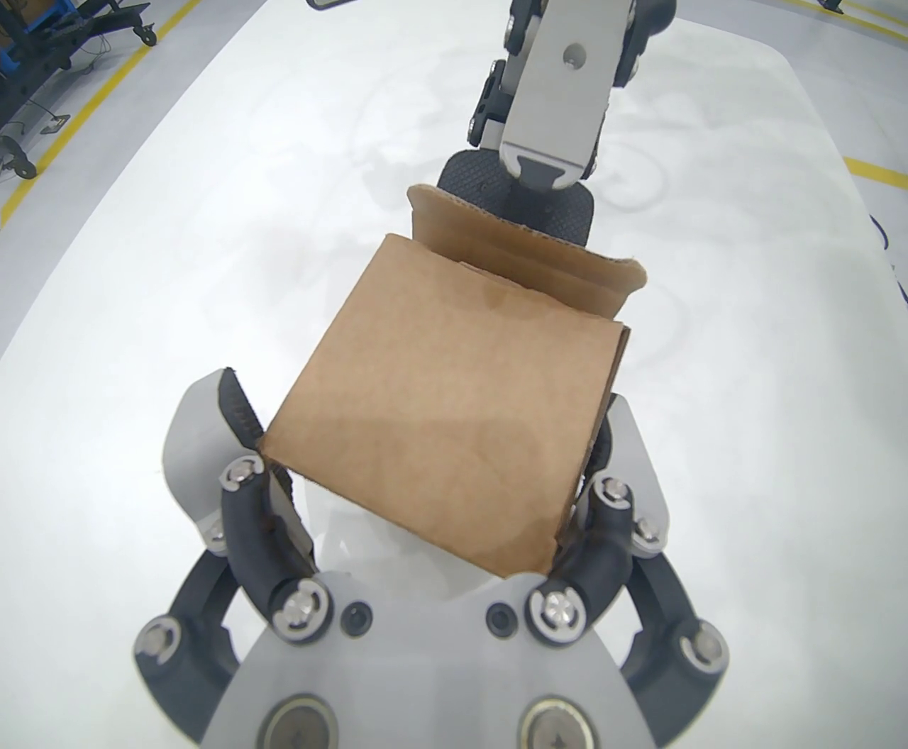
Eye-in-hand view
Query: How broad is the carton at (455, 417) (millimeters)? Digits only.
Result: 81
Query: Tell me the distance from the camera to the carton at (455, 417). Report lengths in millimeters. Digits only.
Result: 88
